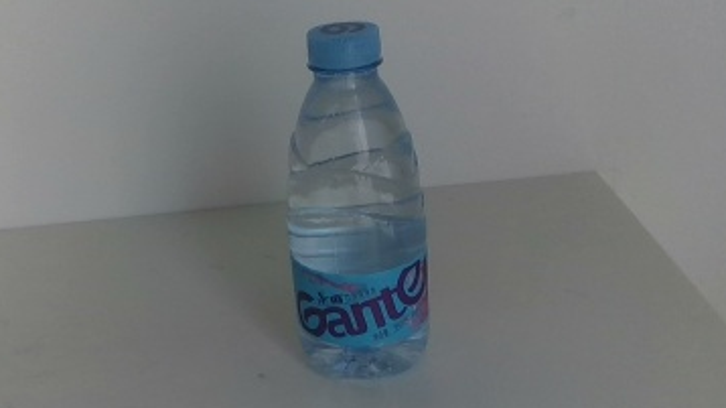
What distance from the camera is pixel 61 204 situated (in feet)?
2.065

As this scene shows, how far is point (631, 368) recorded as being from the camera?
1.449 ft

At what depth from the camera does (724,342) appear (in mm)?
458

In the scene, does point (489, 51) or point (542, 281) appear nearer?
point (542, 281)

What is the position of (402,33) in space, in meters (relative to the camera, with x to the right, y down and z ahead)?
(0.025, -0.110, 0.603)

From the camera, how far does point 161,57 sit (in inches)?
23.32

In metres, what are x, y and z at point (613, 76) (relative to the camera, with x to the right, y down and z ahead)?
(0.164, -0.084, 0.629)

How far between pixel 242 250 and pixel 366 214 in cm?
18.7

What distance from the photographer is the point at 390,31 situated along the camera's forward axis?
23.66 inches

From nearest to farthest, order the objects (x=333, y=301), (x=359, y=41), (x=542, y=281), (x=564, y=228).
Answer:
(x=359, y=41) < (x=333, y=301) < (x=542, y=281) < (x=564, y=228)

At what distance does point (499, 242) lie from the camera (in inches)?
22.40

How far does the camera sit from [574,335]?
1.540 ft

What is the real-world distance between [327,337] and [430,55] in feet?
0.820

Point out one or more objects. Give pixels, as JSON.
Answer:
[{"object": "water bottle", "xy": [361, 201]}]

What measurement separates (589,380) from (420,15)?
0.884ft

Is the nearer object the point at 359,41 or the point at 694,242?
the point at 359,41

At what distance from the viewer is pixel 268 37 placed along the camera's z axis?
59.4 centimetres

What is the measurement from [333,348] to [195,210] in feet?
0.800
